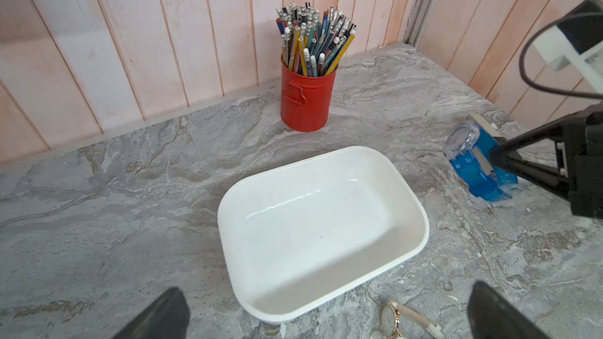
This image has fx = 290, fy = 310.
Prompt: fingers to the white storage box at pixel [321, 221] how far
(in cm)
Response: Approximately 31 cm.

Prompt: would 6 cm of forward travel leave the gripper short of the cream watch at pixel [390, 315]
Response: Yes.

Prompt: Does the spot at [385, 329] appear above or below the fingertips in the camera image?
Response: Below.

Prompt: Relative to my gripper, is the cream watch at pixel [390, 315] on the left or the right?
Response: Right.

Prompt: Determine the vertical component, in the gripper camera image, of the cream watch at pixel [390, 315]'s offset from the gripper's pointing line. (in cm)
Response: 23 cm down.

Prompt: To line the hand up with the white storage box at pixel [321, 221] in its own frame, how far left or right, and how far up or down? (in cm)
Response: 1 cm left, then 19 cm down.

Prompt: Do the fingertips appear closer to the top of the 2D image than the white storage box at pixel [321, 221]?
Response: No.

